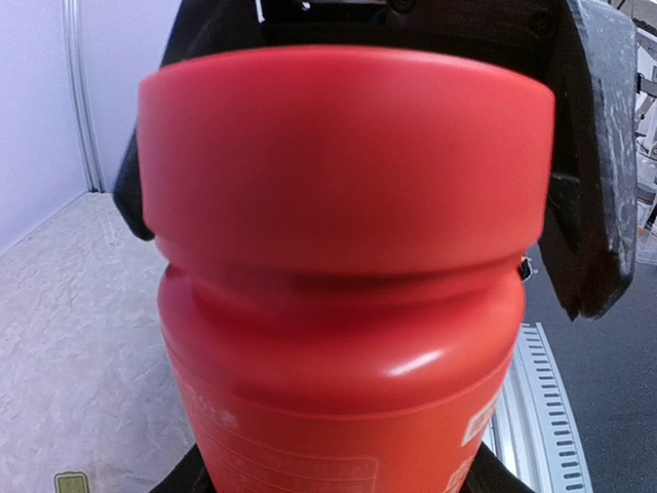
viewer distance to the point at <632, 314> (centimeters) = 37
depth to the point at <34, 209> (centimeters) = 56
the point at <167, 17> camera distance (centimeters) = 54
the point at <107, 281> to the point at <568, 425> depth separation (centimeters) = 17
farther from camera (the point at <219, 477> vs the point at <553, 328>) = point at <553, 328>
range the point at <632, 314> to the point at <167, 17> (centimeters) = 90
